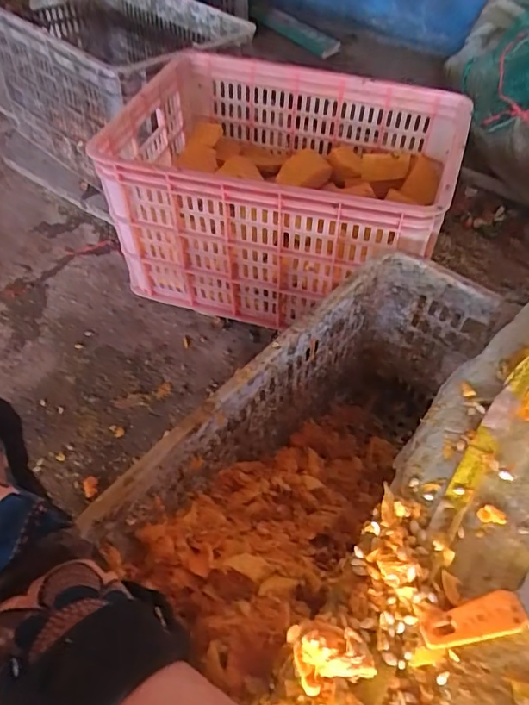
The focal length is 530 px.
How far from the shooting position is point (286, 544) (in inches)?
21.94

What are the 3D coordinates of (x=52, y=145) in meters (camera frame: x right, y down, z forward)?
(-0.483, -0.473, 1.199)

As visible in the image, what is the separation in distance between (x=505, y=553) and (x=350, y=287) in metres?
0.328

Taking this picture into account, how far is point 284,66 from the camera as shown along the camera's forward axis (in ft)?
2.749

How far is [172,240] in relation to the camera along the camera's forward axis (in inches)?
32.78

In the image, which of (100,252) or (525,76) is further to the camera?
(100,252)

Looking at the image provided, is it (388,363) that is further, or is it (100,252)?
(100,252)

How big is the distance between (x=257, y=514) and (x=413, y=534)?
0.719 ft

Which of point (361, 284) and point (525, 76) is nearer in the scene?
point (361, 284)

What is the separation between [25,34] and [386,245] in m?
0.823

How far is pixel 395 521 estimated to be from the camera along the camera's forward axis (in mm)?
439

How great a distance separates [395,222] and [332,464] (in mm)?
341

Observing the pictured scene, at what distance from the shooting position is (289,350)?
59.8cm

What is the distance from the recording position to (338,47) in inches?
54.12

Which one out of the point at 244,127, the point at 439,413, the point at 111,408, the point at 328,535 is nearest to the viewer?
the point at 439,413

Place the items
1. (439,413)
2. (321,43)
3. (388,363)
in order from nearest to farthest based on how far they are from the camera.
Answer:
(439,413) → (388,363) → (321,43)

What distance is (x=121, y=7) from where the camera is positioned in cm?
122.9

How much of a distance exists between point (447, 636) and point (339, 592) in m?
0.083

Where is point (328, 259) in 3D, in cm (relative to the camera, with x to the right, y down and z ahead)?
(9.3, -13.4, 75.9)

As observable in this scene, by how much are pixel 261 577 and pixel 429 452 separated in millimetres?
199

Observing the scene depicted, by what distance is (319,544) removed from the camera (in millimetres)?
583

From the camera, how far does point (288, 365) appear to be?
61.5cm

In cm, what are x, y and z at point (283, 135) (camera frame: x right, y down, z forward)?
(3.5, -40.9, 99.2)
